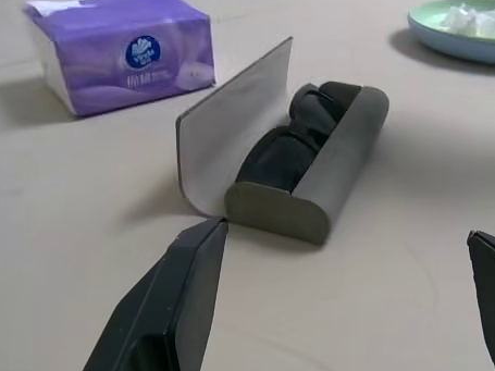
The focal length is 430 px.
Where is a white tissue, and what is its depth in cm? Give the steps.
Pixel: (465, 20)
Edge pixels: (473, 35), (474, 9)
Apparent size = sqrt((474 - 473)^2 + (35 - 9)^2) = 26 px
Physical size ≈ 2.5 cm
Distance from the camera = focal length * physical size / apparent size = 430 * 2.5 / 26 = 41.3 cm
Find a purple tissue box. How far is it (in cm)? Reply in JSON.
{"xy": [116, 51], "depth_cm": 31.2}
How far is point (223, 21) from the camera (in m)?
0.55
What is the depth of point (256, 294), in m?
0.20
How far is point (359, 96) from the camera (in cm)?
31.4
